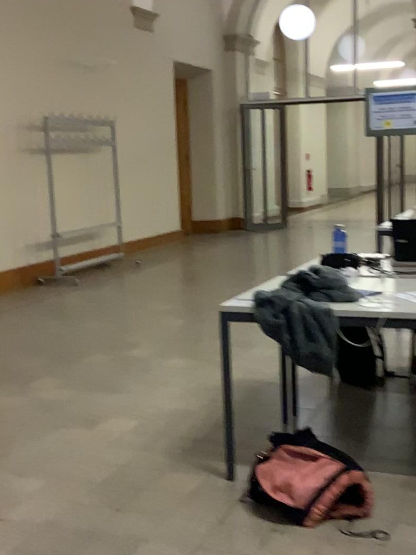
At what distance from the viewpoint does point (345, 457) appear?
3.32 metres

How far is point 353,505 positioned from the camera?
303 cm

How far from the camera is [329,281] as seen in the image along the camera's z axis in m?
3.50

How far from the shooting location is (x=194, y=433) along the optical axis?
4.02m

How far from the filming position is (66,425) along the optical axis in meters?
4.18

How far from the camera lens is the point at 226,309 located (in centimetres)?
336

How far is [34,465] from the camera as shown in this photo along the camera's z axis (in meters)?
3.67

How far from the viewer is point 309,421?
418 centimetres
